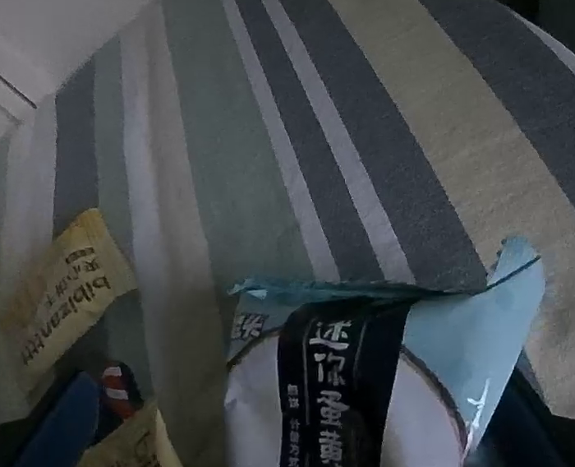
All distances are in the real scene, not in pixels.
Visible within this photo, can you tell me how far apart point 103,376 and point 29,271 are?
0.075 meters

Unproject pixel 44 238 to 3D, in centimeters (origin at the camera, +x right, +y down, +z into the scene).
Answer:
(-10.8, 0.2, 20.8)

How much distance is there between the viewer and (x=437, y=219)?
0.433ft

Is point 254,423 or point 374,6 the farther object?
point 374,6

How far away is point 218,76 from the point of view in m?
0.200

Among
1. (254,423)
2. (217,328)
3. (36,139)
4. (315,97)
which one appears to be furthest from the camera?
(36,139)

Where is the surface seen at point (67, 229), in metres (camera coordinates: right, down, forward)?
(-0.089, -0.001, 0.193)

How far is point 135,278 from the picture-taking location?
17.2 cm

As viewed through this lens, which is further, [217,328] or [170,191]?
[170,191]

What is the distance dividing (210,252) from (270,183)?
29 mm

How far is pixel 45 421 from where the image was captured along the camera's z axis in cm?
8.5

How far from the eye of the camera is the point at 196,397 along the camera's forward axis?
5.56 inches

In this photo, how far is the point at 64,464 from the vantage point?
3.44 inches

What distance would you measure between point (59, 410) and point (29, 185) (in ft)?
0.584

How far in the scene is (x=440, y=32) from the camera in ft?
0.524

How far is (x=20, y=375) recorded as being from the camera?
0.180 m

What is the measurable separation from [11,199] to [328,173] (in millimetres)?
178

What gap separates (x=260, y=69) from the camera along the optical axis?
0.190m

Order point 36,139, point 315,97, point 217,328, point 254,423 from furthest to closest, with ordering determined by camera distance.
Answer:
point 36,139
point 315,97
point 217,328
point 254,423

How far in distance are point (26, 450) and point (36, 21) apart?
0.261m

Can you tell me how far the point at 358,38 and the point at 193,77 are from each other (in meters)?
0.074

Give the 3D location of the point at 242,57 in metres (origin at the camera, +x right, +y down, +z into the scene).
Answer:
(-0.018, -0.072, 0.199)

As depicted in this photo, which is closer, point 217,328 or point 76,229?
point 217,328
